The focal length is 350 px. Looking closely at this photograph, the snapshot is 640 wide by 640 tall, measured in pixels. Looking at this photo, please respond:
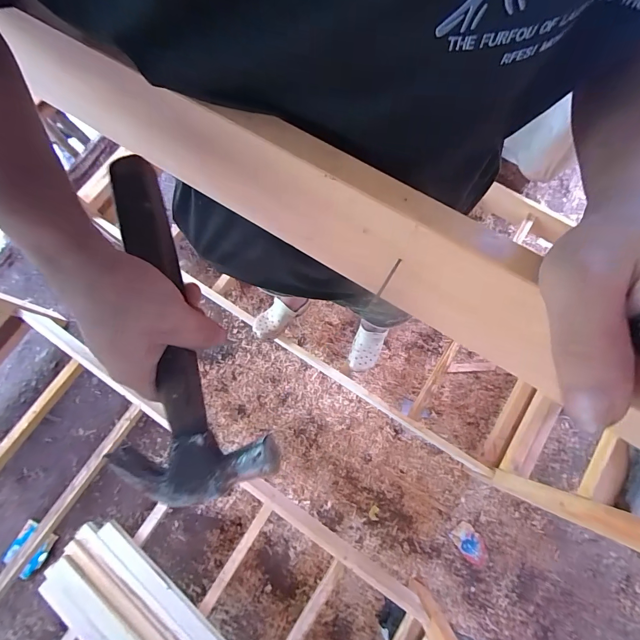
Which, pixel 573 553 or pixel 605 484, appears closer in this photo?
pixel 605 484

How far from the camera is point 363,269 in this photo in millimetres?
314

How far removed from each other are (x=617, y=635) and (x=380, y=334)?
1.401 m

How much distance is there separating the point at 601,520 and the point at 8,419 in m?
2.007

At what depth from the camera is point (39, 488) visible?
1424 millimetres

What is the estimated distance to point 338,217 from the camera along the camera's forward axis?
0.877 feet

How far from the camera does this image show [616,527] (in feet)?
2.399

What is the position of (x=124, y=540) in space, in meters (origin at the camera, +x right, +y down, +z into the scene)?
(-0.652, 0.734, 1.153)

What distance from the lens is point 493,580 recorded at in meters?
1.326

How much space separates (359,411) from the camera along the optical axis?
1.478 meters

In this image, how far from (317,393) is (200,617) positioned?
846mm

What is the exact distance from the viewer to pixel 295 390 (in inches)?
59.46

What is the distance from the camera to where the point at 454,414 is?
145.4cm

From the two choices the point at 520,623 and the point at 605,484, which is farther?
the point at 520,623

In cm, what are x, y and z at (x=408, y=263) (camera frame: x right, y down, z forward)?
(6.8, -4.4, 26.8)

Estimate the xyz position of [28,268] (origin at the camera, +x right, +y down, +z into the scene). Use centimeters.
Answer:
(-137.9, -24.2, 163.5)

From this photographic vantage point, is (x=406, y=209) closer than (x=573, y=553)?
Yes

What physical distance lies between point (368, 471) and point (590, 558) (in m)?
0.915

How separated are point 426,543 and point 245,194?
1508 millimetres

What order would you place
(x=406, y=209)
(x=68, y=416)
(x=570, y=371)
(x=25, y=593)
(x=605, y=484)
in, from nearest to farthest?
(x=570, y=371)
(x=406, y=209)
(x=605, y=484)
(x=25, y=593)
(x=68, y=416)

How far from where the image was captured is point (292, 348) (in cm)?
128.9

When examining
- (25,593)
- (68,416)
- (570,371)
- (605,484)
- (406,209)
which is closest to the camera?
(570,371)

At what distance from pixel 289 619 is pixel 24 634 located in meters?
0.969
